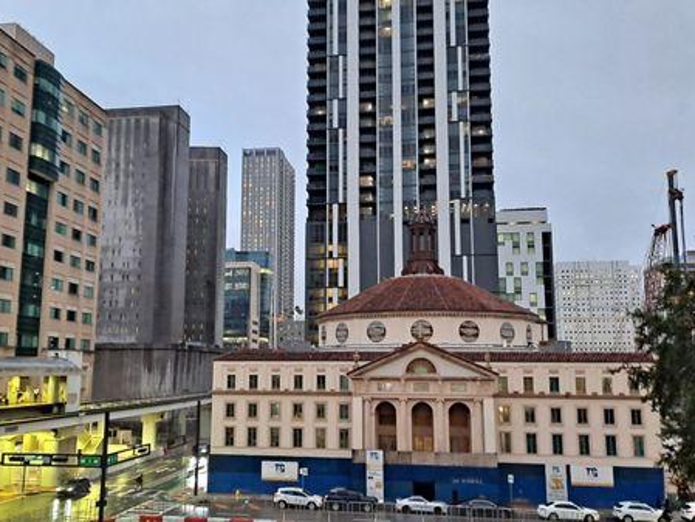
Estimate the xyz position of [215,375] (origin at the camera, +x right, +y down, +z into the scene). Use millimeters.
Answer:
(-12663, 11022, 62865)

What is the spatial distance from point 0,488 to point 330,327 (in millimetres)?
35184

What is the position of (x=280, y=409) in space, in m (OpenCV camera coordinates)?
(-6.19, 13.80, 60.90)

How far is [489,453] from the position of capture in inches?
2215

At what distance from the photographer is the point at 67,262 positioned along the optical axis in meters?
76.2

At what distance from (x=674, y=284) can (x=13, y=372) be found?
51602mm

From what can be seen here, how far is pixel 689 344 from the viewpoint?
106ft

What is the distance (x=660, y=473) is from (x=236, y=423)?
36.7 meters

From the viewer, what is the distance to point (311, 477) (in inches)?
2311

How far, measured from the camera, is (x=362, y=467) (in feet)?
188

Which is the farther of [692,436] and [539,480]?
[539,480]

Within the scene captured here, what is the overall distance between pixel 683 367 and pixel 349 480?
33581 mm

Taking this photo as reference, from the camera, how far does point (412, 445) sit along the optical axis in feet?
192

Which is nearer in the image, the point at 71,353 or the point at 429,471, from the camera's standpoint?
the point at 429,471

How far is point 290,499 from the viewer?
180 feet

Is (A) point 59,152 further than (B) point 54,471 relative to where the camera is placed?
Yes

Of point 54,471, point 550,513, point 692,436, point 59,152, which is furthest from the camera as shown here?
point 59,152

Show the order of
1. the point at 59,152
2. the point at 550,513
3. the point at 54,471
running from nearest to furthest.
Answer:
the point at 550,513
the point at 54,471
the point at 59,152

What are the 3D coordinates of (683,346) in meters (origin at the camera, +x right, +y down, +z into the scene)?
(16.16, 4.10, 32.36)

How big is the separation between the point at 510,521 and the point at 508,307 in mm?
27061

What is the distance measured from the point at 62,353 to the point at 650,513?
2197 inches

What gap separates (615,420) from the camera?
56.8m

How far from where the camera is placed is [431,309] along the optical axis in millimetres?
68514
